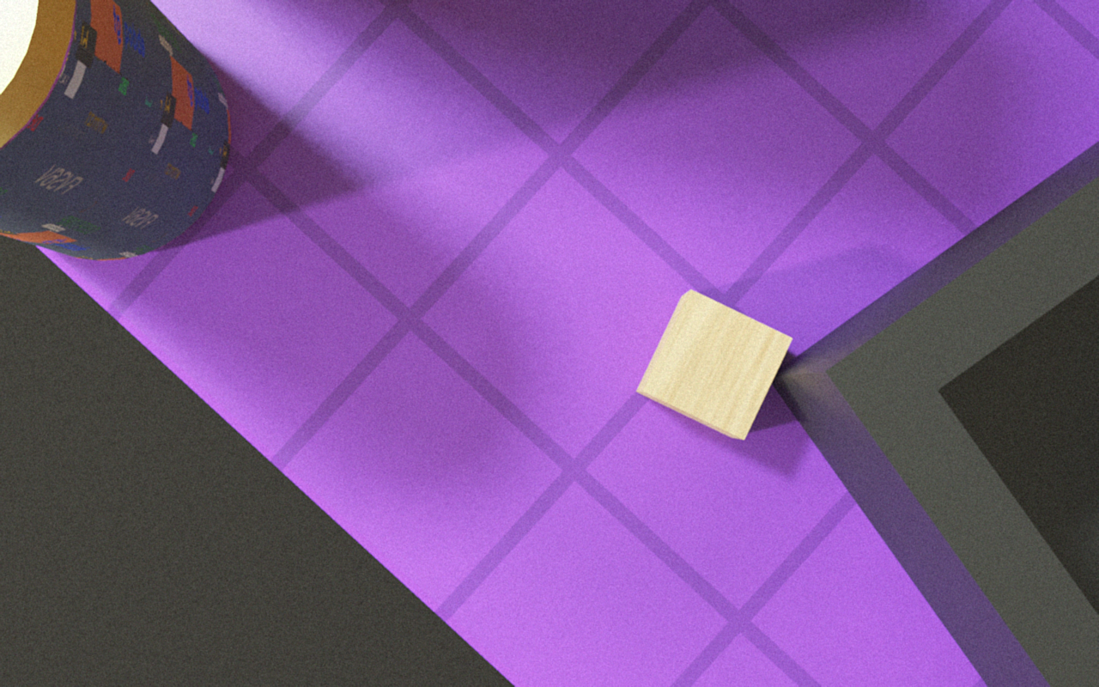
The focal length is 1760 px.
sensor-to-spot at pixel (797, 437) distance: 37 centimeters
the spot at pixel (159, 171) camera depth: 32 centimeters
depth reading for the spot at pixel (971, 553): 30 centimeters
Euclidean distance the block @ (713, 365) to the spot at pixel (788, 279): 3 centimeters
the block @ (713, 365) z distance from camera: 35 centimeters
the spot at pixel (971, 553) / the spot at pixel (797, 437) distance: 8 centimeters
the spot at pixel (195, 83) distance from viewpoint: 33 centimeters
